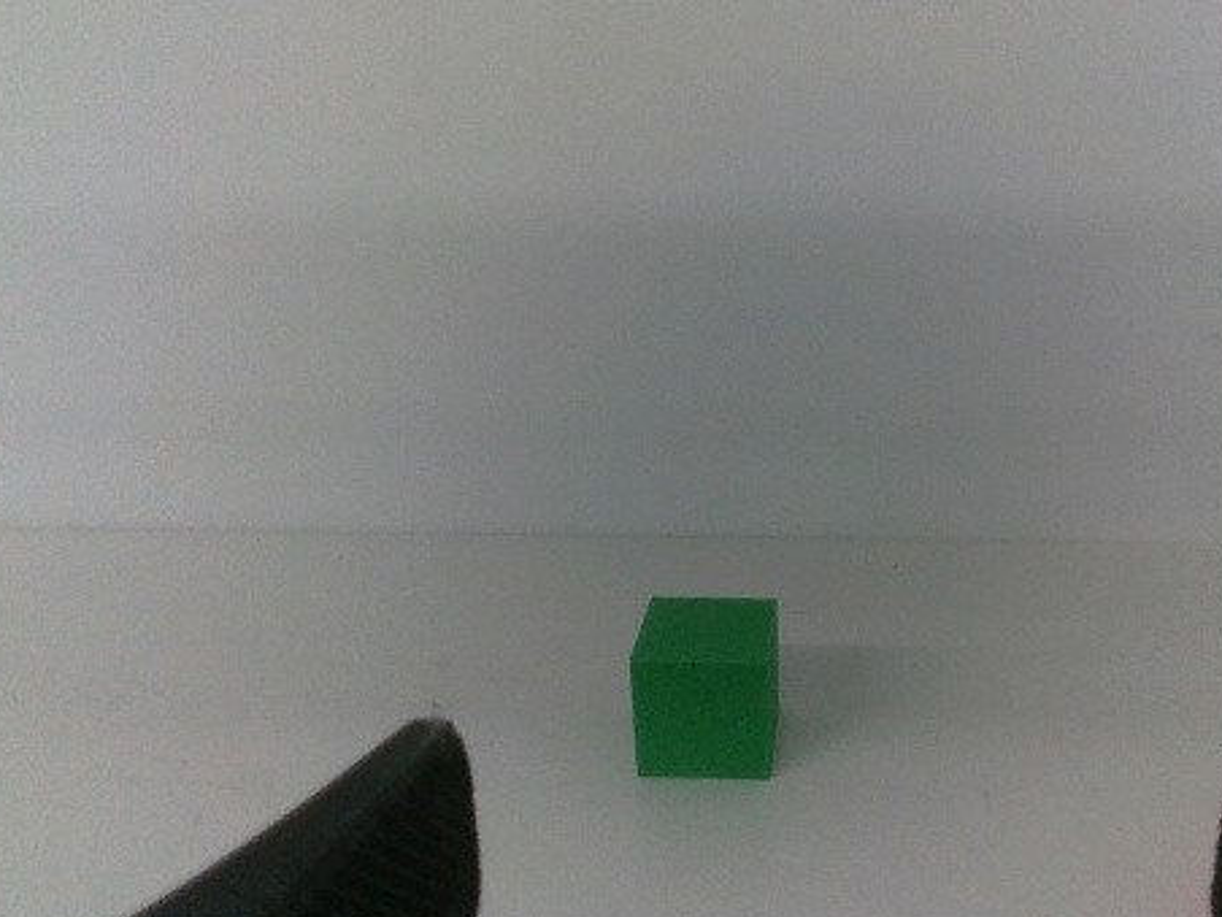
Question: Along the viewing direction, how far away is the green cube?
a: 0.835 meters
b: 1.549 meters
c: 0.450 meters
d: 0.243 meters
Answer: c

Question: What's the actual width across the green cube?
a: 0.104 meters
b: 0.053 meters
c: 0.201 meters
Answer: b

